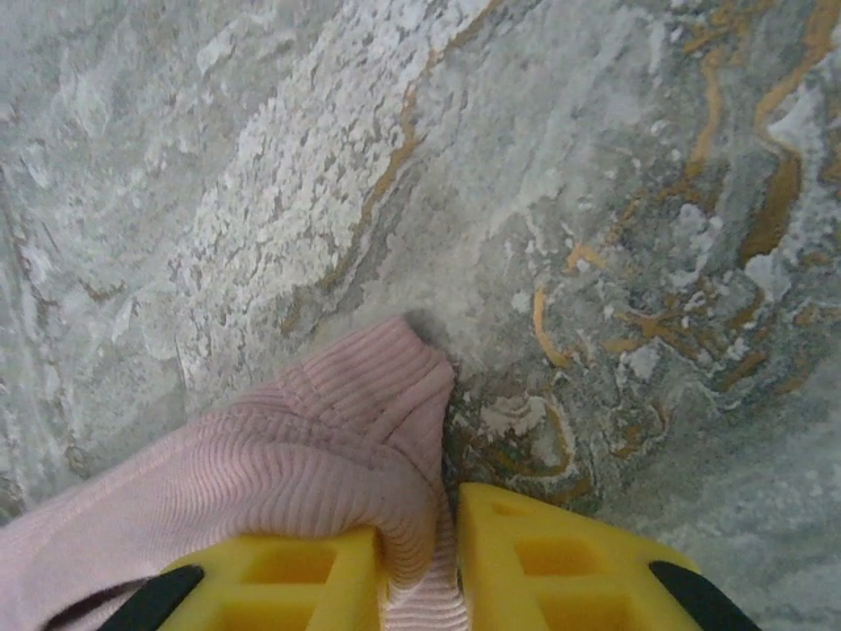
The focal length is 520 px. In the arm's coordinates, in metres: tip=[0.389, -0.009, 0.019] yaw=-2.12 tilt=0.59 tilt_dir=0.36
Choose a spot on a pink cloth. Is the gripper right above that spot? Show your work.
Pink cloth: pixel (329, 450)
Where the gripper would land: (428, 510)
Offset right in the image: about -0.011 m
Offset up in the image: about 0.014 m
Image right, in the arm's axes = (cos(yaw), sin(yaw)) = (cos(-2.12), sin(-2.12)) = (-0.522, -0.853)
Image up, in the arm's axes = (-sin(yaw), cos(yaw)) = (0.853, -0.522)
Move = offset right * image right + offset up * image up = -0.011 * (-0.522, -0.853) + 0.014 * (0.853, -0.522) = (0.018, 0.002) m
Target = tip + move = (0.389, -0.009) + (0.018, 0.002) = (0.407, -0.007) m
Distance to move = sqrt(0.018^2 + 0.002^2) = 0.018 m
Lined up (within 0.02 m)? 0.018 < 0.02, so yes
